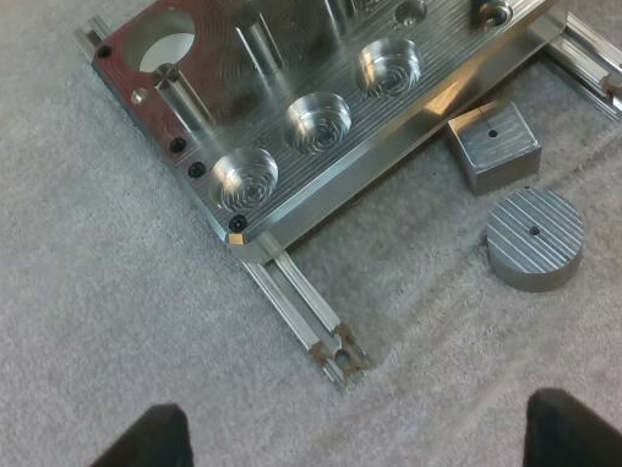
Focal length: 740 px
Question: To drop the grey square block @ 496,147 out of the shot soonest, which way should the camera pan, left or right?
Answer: left

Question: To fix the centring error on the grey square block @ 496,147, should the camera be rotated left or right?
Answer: right

